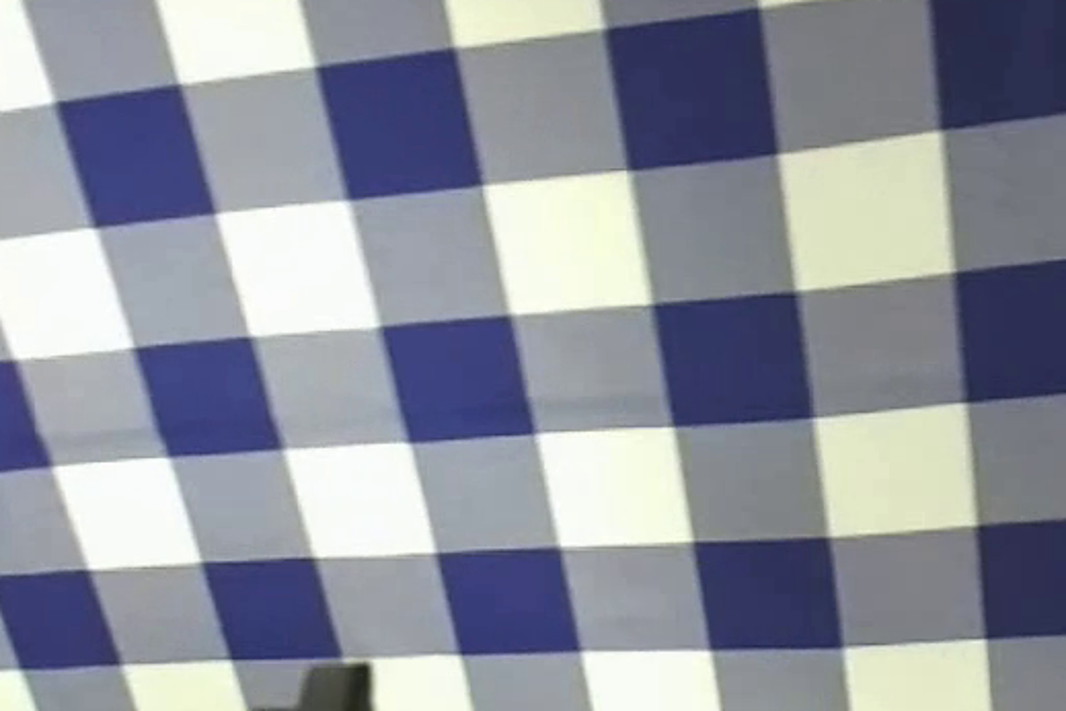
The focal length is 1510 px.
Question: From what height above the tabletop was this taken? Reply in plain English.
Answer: The lens's height over the tabletop is 44.8 centimetres.

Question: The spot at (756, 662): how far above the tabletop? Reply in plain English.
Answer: The spot at (756, 662) is 0.0 centimetres above the tabletop.

